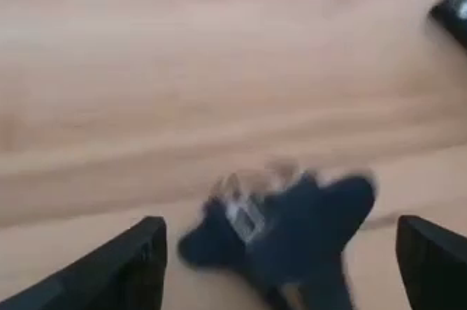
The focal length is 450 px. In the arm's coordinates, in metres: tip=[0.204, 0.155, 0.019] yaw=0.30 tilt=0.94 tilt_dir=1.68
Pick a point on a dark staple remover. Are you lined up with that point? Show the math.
Dark staple remover: at (283, 240)
Where the gripper would land if lowered vertically: (287, 239)
Gap right in the picture ≈ -0.003 m
Gap up in the picture ≈ -0.003 m
Picture right, in the arm's axes = (cos(yaw), sin(yaw)) = (cos(0.30), sin(0.30)) = (0.955, 0.296)
Picture up, in the arm's axes = (-sin(yaw), cos(yaw)) = (-0.296, 0.955)
Move = gap right * picture right + gap up * picture up = -0.003 * (0.955, 0.296) + (-0.003) * (-0.296, 0.955) = (-0.002, -0.004) m
New position = tip + move = (0.204, 0.155) + (-0.002, -0.004) = (0.202, 0.151) m
Length of the move = sqrt((-0.002)^2 + (-0.004)^2) = 0.004 m
Lined up (within 0.02 m)? 0.004 < 0.02, so yes
